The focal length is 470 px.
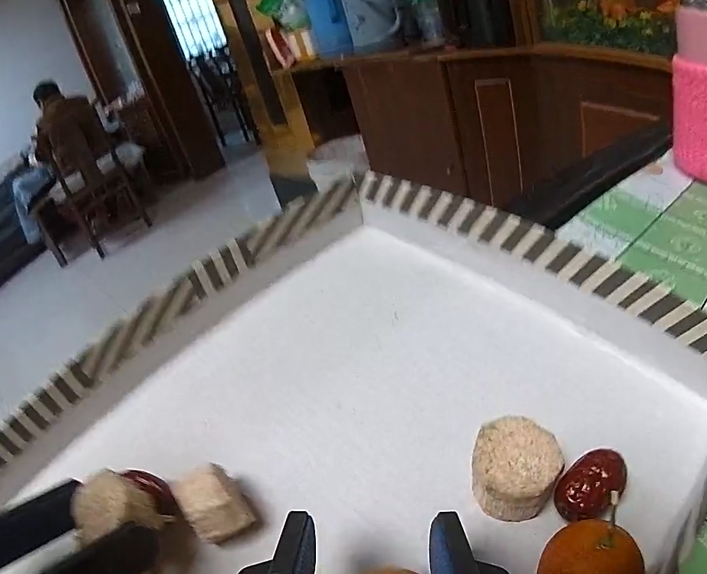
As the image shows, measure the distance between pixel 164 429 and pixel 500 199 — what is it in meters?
1.412

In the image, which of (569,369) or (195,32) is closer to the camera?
(569,369)

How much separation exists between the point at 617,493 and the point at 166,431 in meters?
0.182

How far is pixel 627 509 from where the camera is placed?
0.124 m

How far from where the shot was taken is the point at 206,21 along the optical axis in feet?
13.304

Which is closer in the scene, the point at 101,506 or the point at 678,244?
the point at 101,506

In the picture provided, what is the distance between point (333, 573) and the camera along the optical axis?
0.427ft

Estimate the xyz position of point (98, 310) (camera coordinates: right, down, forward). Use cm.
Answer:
(-129.6, 5.5, 218.1)

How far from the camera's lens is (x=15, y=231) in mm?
3405

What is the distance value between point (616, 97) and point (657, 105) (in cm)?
11.5

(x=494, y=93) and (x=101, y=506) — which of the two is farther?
(x=494, y=93)

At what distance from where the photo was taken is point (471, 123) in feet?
4.318

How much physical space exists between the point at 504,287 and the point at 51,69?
504.2cm

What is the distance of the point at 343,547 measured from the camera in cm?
13.7

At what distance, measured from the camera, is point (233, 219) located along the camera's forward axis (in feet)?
8.335

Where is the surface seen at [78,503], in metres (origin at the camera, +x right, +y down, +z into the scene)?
(-0.096, 0.068, 0.130)

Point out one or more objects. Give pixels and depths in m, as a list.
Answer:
- round tan cake [517, 468]: 0.130 m
- red date [590, 485]: 0.122 m
- orange [590, 568]: 0.092 m

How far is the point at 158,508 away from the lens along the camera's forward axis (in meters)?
0.144
